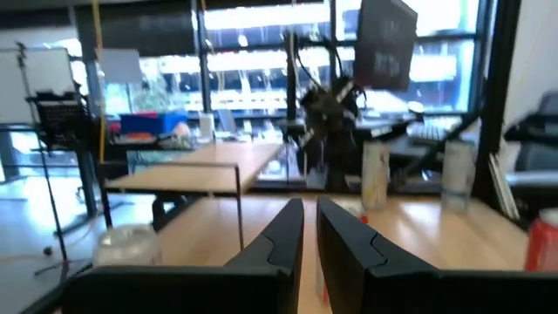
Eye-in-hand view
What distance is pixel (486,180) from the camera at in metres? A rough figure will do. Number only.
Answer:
0.68
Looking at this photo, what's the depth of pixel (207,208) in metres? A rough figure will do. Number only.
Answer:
0.69
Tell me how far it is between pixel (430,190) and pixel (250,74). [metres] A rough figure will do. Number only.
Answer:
3.04
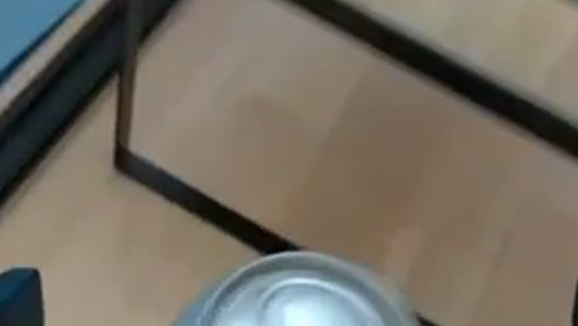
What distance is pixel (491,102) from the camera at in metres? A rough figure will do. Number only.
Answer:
0.19
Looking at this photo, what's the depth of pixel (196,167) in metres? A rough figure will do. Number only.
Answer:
0.32
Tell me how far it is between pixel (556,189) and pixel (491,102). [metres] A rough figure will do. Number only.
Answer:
0.19
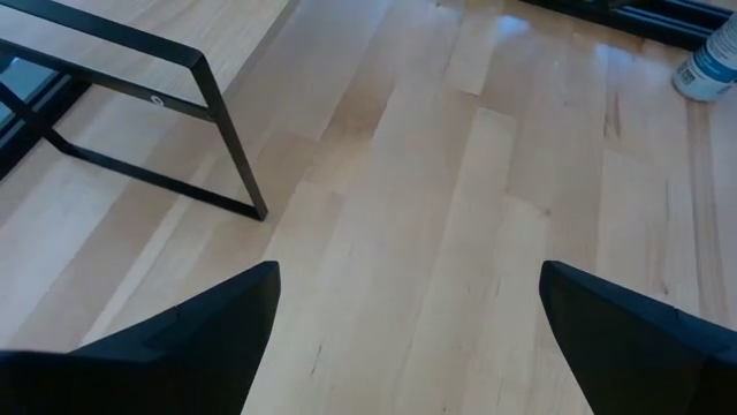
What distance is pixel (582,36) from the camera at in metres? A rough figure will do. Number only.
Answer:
0.47
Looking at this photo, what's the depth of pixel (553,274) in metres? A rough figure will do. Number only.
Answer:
0.10
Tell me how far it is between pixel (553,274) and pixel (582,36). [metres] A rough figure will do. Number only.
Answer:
0.50
